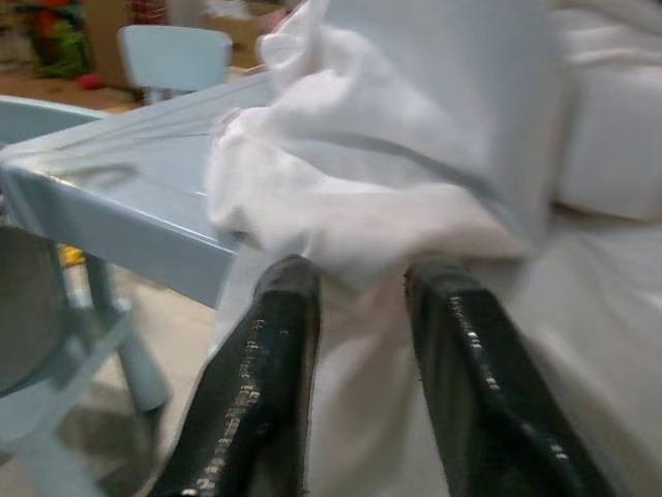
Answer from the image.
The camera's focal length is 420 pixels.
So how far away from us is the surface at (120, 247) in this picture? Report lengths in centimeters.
21.5 centimeters
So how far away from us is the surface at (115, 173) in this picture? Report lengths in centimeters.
24.0 centimeters
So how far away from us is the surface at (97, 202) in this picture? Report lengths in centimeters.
21.5 centimeters
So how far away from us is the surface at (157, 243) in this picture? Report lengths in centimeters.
20.2 centimeters
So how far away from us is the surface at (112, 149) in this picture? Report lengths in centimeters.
26.8 centimeters
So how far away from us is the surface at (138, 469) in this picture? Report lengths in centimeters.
82.3 centimeters
